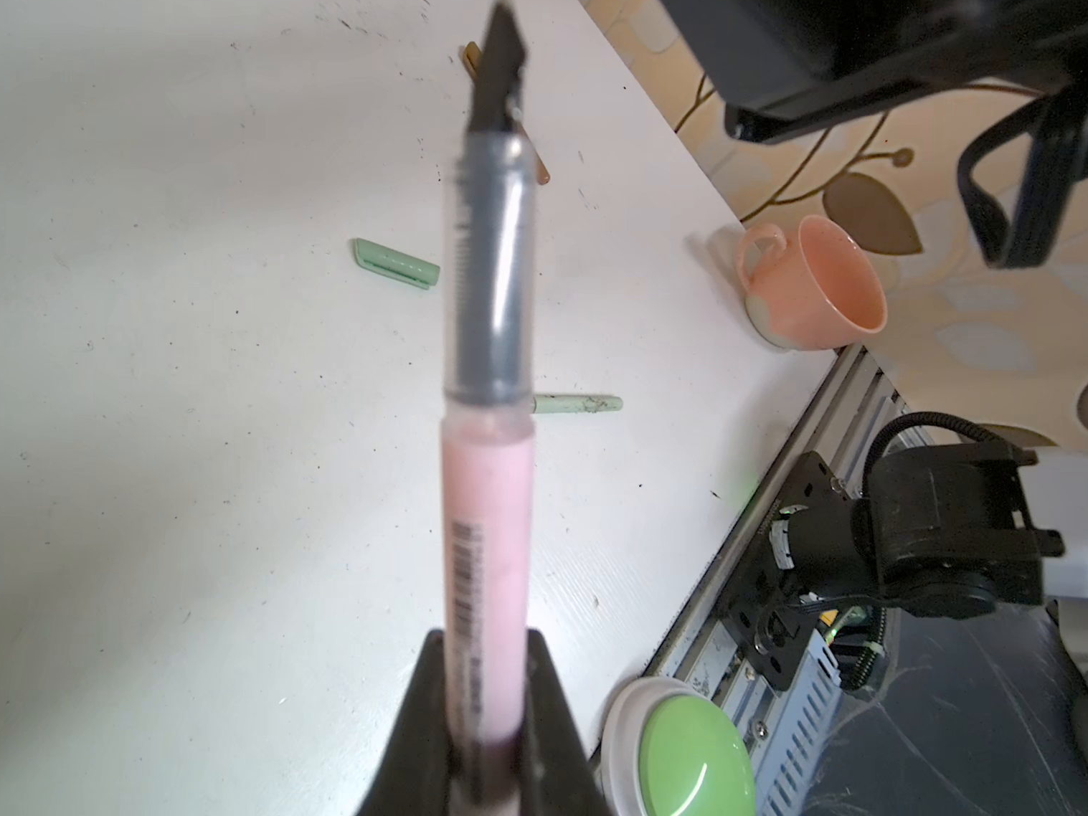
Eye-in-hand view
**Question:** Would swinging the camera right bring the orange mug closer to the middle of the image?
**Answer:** Yes.

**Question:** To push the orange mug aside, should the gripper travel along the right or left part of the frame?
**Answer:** Right.

